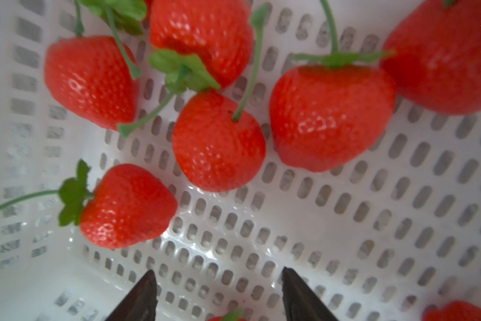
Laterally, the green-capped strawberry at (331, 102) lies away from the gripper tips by 34 mm to the right.
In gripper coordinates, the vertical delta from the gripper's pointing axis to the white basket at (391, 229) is 22 mm up.
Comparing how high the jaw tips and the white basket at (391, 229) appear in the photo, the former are lower.
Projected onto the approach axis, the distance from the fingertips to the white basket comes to 11 mm.
